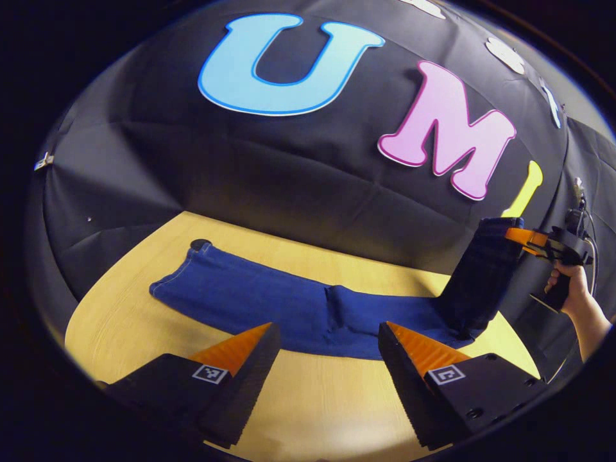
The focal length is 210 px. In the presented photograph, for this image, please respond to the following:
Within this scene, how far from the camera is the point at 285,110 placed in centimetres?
32.7

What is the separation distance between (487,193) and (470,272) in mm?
267

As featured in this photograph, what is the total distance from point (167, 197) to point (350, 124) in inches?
20.52

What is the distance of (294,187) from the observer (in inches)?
17.88

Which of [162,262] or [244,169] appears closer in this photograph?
[162,262]

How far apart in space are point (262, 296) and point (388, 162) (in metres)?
0.403

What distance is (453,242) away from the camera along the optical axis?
537 mm

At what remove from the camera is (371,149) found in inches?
14.93

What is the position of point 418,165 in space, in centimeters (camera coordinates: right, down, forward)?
(24.2, -17.0, 39.1)

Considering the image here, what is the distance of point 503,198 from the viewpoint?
1.355 feet

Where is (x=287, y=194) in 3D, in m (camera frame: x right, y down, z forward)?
(-0.048, -0.097, 0.467)

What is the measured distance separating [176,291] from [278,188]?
32.6 centimetres

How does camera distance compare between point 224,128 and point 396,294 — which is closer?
point 224,128

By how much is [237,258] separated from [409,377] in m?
0.428

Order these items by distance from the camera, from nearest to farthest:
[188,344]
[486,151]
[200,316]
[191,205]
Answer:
[188,344] < [200,316] < [486,151] < [191,205]

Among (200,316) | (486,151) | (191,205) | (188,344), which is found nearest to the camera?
(188,344)

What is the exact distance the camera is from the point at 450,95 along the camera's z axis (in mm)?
272

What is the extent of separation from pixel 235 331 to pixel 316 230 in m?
0.353

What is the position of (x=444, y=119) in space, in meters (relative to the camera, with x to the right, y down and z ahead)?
(0.290, -0.286, 0.311)

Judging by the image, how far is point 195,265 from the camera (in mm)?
366

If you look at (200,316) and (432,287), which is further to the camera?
(432,287)

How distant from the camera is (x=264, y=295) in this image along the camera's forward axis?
1.207ft

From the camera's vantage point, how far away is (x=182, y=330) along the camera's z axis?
0.803ft
